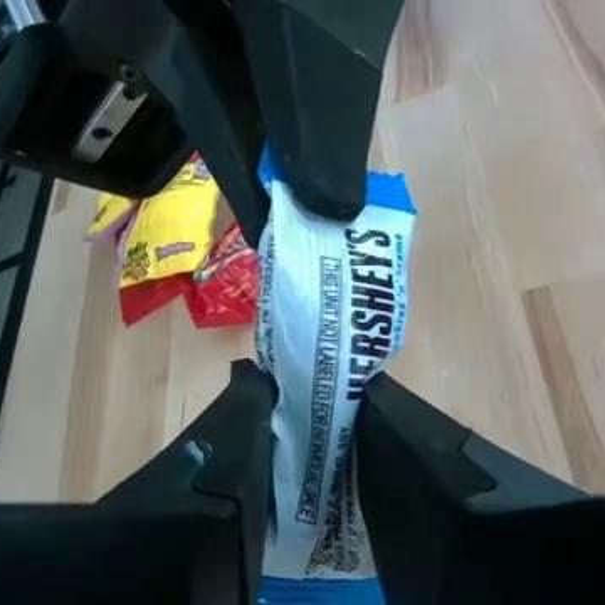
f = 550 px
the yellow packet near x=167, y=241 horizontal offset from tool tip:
Left by 6.7 cm.
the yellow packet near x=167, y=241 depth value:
30.0 cm.
